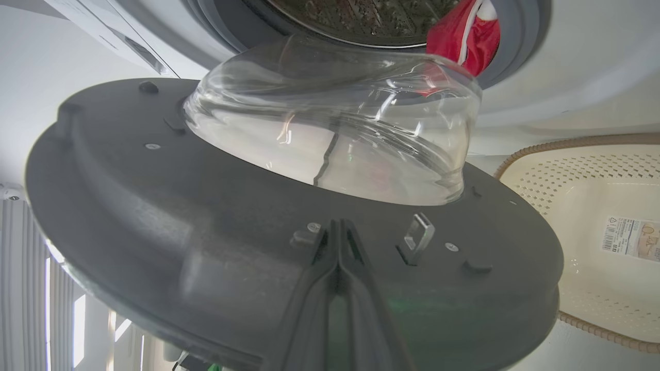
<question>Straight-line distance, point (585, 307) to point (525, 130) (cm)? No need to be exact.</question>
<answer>~27 cm.</answer>
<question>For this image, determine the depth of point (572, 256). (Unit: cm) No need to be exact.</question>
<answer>~39 cm.</answer>
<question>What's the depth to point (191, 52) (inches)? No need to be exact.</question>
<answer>~13 in.</answer>
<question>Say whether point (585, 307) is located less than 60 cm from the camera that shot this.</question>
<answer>Yes.</answer>
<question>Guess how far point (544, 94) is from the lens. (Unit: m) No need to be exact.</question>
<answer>~0.27 m.</answer>
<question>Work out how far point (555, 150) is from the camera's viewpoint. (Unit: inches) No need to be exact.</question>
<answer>~14 in.</answer>
